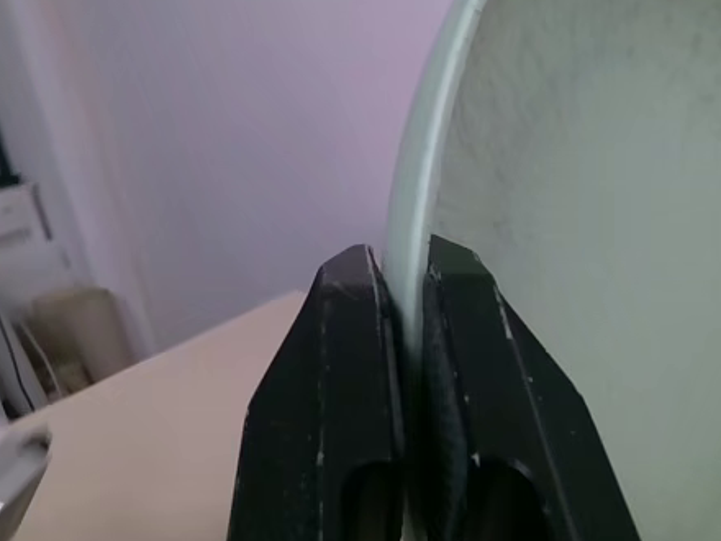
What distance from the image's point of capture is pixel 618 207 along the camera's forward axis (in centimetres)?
14.2

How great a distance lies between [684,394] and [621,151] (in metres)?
0.061

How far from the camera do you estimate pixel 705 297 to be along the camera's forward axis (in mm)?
162

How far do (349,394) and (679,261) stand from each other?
11.8 centimetres

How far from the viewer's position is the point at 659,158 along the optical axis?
15.2 centimetres

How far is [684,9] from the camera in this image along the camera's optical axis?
149 millimetres

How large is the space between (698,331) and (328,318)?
12.4 centimetres

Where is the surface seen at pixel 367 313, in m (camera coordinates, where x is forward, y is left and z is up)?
(0.072, -0.001, -0.005)

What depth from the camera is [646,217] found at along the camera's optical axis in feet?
0.485

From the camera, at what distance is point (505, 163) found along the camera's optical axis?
121 mm

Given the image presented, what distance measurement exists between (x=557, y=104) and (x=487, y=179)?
2.8 centimetres

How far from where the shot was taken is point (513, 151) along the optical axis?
123mm

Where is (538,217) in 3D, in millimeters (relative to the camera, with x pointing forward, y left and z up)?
(128, -35, 11)

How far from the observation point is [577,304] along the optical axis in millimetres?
133

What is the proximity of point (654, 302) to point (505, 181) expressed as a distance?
0.053 meters

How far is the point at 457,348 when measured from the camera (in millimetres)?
69

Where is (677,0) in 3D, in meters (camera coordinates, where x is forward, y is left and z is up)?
(0.147, -0.073, 0.062)
